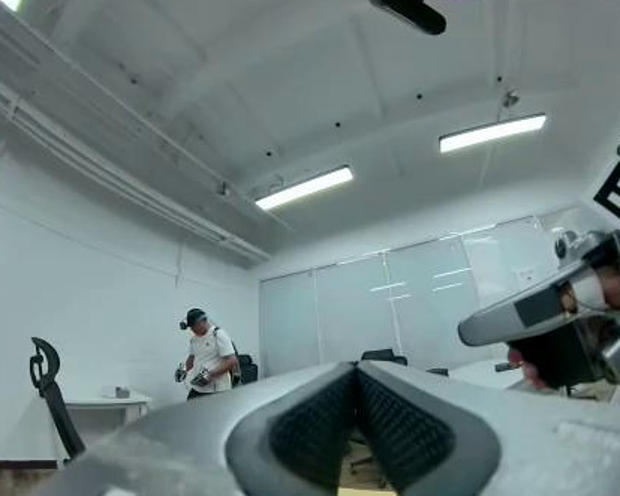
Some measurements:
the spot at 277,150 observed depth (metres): 2.90
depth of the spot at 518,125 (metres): 1.38
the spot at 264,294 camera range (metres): 3.60
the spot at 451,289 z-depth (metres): 2.32
